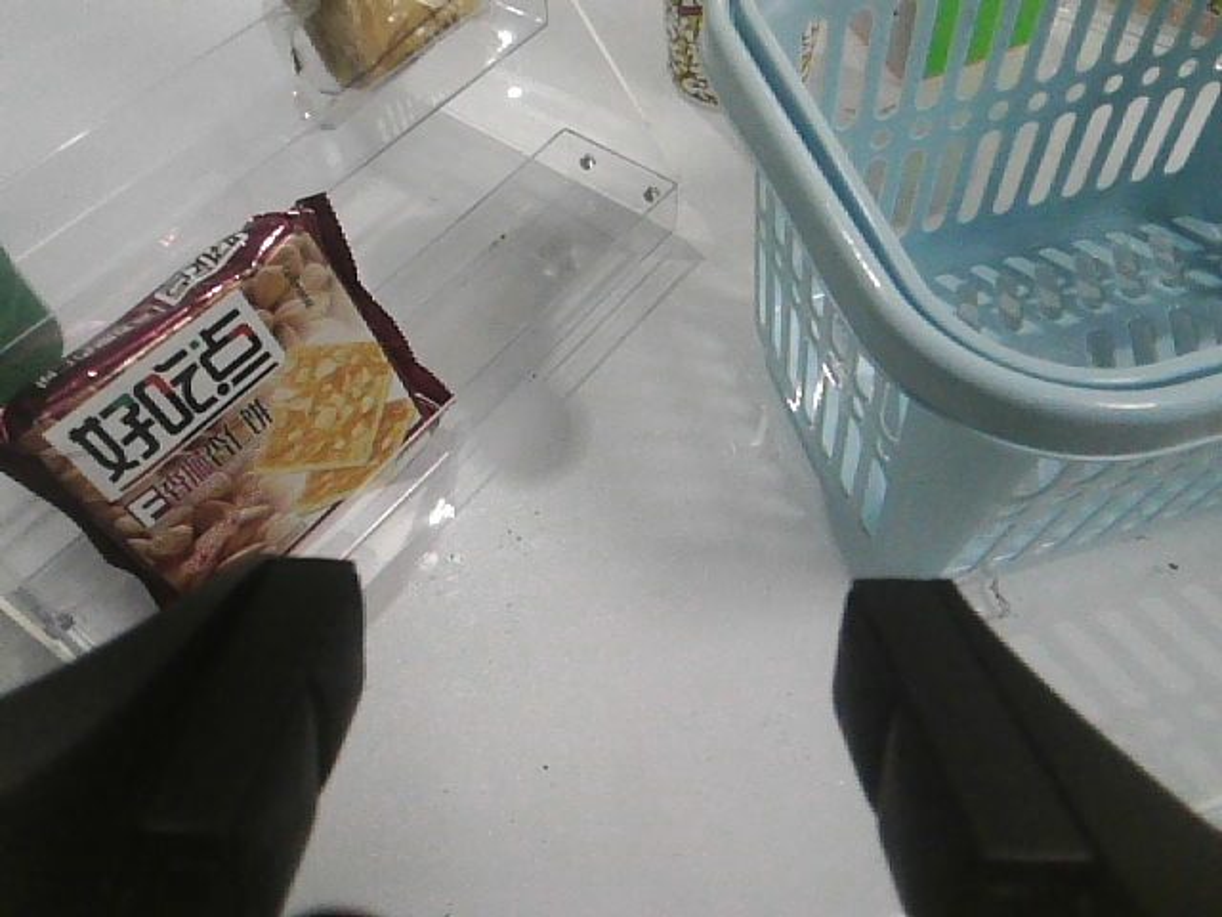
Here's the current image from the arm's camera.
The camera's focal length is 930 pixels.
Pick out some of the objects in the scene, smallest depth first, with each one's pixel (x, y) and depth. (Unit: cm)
1. green object: [31, 344]; 32.5 cm
2. brown snack package: [260, 386]; 35.5 cm
3. clear acrylic tray: [1127, 633]; 38.2 cm
4. light blue plastic basket: [990, 285]; 47.7 cm
5. clear acrylic tray: [505, 268]; 50.8 cm

